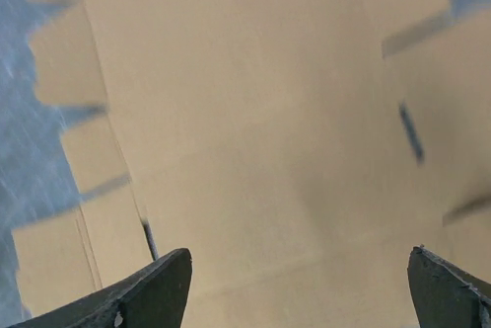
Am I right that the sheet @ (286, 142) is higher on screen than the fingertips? Yes
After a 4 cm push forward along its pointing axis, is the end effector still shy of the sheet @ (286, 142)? Yes
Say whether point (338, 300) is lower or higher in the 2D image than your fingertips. Lower
